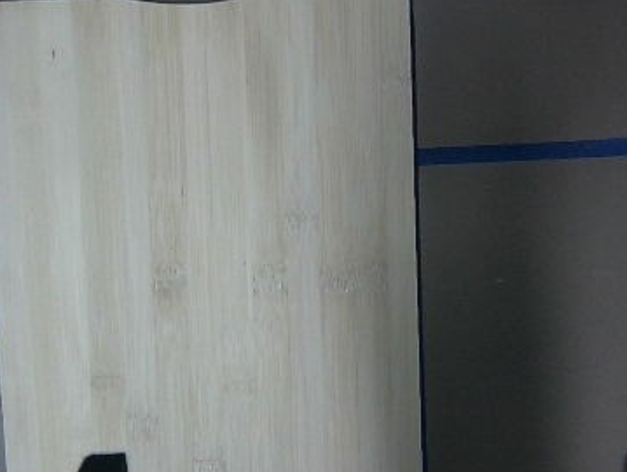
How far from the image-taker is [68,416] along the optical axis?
1.557 feet

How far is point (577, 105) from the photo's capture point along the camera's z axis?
455 mm

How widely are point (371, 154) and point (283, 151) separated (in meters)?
0.049

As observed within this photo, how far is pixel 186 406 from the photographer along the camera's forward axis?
47.3cm

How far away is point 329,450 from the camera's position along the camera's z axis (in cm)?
47.7

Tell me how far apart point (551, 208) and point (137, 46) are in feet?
0.823

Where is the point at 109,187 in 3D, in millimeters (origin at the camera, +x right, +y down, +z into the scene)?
(-115, -27, 454)

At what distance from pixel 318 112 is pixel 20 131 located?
16.8 centimetres

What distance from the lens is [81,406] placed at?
0.474 m

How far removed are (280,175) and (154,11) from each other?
0.114 m

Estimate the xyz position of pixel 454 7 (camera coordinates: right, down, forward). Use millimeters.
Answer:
(79, -128, 448)

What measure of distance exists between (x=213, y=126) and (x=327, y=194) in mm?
74

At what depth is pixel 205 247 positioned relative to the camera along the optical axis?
1.503 ft

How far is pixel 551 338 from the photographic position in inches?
18.72

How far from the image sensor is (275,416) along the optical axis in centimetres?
47.3

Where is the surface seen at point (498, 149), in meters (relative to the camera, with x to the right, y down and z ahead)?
(0.105, -0.049, 0.460)

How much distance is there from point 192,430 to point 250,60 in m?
0.214

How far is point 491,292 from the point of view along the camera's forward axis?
18.59 inches
